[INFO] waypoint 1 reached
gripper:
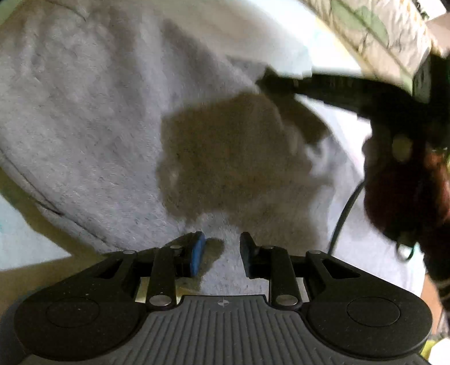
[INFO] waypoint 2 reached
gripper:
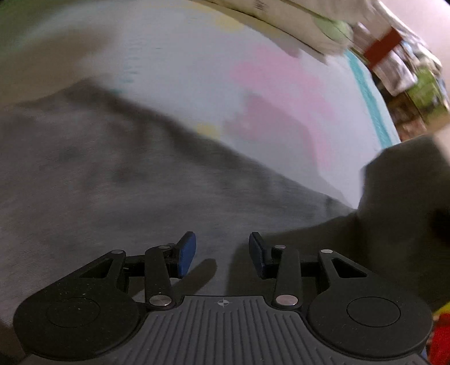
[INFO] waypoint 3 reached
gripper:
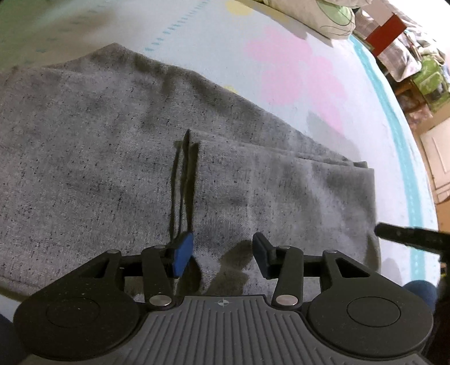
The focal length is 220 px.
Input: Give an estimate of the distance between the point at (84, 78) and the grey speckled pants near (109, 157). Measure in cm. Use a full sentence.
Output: In the real scene, the point at (84, 78) and the grey speckled pants near (109, 157) are separated by 10.2 cm, point to point.
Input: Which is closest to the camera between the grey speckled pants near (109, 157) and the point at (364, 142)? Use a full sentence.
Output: Comparing how far the grey speckled pants near (109, 157) and the point at (364, 142) are from the camera, the nearer is the grey speckled pants near (109, 157).
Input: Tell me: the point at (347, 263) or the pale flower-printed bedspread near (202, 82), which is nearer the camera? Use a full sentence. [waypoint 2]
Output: Of the point at (347, 263) and the pale flower-printed bedspread near (202, 82), the lower depth value goes to the point at (347, 263).
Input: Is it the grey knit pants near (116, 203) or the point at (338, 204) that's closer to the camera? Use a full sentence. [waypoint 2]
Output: Of the grey knit pants near (116, 203) and the point at (338, 204), the lower depth value goes to the grey knit pants near (116, 203).
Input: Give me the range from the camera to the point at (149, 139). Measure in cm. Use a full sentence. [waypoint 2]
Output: Along the camera's viewing axis, the point at (149, 139) is 18.9 cm out.
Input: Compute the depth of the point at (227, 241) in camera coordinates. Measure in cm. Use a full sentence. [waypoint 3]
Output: The point at (227, 241) lies at roughly 15.7 cm from the camera.
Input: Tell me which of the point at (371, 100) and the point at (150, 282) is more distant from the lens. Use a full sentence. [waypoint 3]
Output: When the point at (371, 100) and the point at (150, 282) are compared by camera distance, the farther is the point at (371, 100).
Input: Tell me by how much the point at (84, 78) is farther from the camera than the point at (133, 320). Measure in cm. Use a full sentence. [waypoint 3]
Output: The additional distance from the camera to the point at (84, 78), beyond the point at (133, 320), is 11.8 cm.
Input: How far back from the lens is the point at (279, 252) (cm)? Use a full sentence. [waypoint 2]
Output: In camera coordinates, the point at (279, 252) has a depth of 10.0 cm.
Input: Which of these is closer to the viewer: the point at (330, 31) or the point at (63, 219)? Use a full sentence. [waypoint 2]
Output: Of the point at (330, 31) and the point at (63, 219), nearest the camera position is the point at (63, 219).
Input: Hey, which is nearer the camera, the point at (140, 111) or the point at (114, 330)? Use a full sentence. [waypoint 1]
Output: In the depth comparison of the point at (140, 111) and the point at (114, 330), the closer one is the point at (114, 330).
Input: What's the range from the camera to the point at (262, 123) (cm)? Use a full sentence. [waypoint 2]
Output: The range from the camera to the point at (262, 123) is 26.7 cm.
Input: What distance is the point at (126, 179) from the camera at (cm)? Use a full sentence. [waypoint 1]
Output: From where the picture was taken, the point at (126, 179) is about 13.5 cm away.
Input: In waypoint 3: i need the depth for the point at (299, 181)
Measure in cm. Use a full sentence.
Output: The z-distance from the camera to the point at (299, 181) is 19.9 cm.
